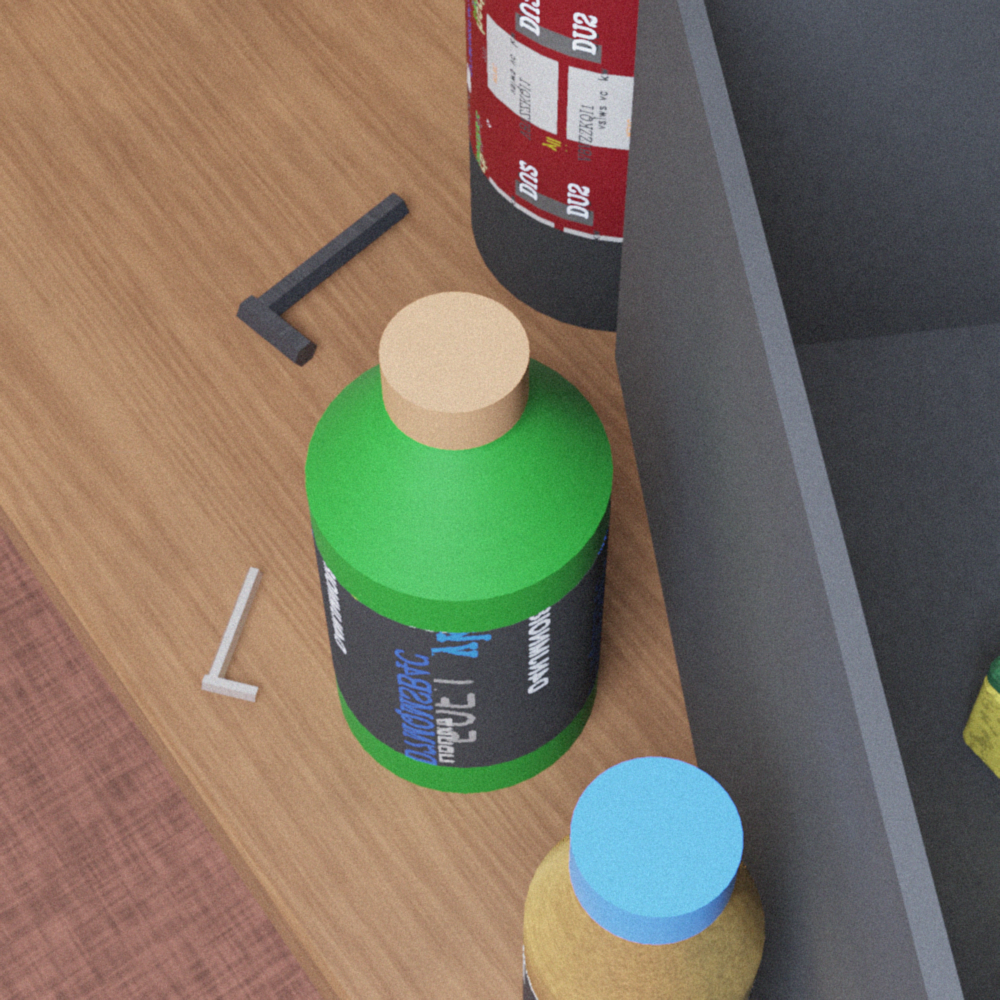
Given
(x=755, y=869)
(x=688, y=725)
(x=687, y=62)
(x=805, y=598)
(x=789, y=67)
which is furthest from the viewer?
(x=688, y=725)

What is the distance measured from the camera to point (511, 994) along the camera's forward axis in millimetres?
484

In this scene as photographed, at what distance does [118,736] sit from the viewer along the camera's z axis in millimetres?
1257

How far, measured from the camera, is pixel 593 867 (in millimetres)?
358

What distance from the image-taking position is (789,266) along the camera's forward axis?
551 millimetres

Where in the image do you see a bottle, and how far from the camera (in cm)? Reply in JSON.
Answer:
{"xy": [462, 549], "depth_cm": 42.7}

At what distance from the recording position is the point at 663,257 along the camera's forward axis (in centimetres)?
47.7

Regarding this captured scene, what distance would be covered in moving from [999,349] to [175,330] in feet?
0.763

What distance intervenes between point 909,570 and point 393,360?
188 mm

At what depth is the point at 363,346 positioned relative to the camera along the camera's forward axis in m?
0.586

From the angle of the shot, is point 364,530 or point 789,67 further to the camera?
point 789,67

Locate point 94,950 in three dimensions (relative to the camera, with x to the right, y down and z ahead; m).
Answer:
(-0.232, 0.257, 1.184)

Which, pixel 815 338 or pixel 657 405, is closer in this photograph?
pixel 657 405

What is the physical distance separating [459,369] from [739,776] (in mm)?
114

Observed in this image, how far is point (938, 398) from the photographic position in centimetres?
57.2

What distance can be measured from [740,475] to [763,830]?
0.252 feet

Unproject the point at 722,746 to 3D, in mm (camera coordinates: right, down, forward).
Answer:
(51, 56, 473)

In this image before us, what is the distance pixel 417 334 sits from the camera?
1.364 ft
